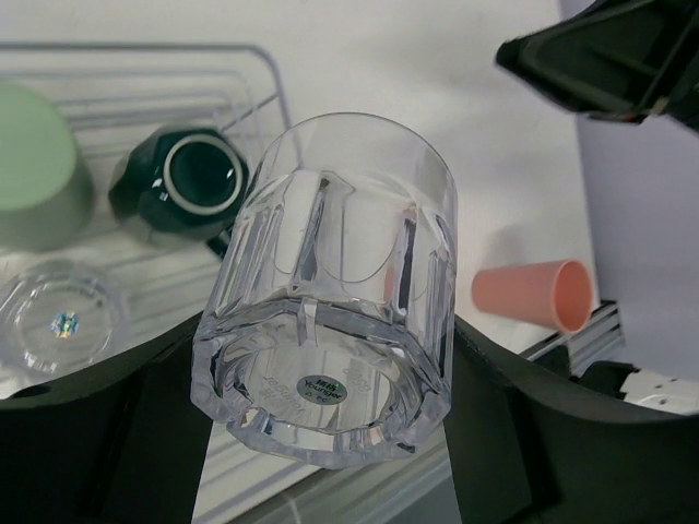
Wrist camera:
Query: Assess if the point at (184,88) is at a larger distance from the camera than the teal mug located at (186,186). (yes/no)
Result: yes
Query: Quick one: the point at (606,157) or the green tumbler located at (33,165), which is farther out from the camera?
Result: point at (606,157)
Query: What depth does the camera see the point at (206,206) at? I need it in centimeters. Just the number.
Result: 25.8
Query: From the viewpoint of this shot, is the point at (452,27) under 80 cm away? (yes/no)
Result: yes
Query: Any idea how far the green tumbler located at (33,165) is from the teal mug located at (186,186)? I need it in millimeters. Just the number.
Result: 75
